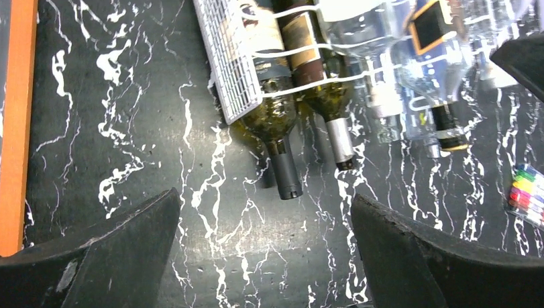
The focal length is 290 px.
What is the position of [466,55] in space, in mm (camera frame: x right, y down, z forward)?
(205, -103, 307)

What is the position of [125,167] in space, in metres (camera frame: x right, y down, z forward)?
(-0.179, 0.017, 0.348)

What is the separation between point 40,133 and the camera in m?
0.32

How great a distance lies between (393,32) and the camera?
33.0 centimetres

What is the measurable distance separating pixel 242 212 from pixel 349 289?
21.4cm

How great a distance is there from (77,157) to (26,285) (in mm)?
330

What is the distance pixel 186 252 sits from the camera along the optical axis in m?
0.37

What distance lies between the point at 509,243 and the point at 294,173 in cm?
51.1

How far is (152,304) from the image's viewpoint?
11.2 cm

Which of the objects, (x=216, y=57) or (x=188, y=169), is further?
(x=188, y=169)

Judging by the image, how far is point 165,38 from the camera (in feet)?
1.22

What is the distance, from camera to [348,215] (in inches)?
17.74

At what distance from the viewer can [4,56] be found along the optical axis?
1.023 feet

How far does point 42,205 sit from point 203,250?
190 mm

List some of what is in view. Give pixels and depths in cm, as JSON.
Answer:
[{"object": "dark green bottle", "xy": [273, 123], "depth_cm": 34.4}]

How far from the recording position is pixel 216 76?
36.7 cm

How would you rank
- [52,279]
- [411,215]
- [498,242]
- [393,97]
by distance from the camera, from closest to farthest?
1. [52,279]
2. [393,97]
3. [411,215]
4. [498,242]

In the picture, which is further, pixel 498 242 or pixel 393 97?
pixel 498 242
